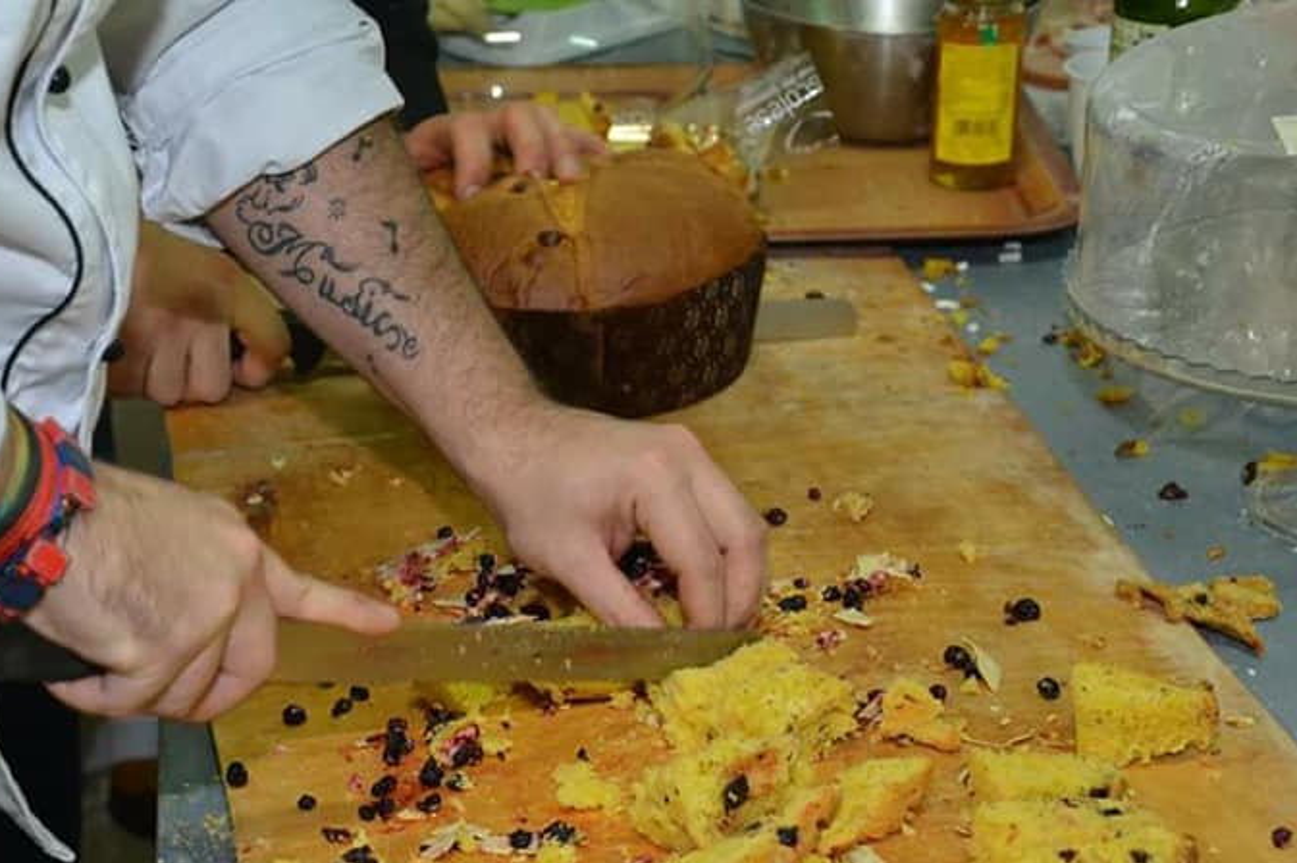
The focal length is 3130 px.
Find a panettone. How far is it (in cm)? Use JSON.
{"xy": [621, 278], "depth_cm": 176.0}
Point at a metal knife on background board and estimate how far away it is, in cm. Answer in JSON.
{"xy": [351, 653], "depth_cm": 141.8}
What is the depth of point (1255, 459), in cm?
174.9
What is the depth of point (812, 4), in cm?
220.2
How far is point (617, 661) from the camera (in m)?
1.506
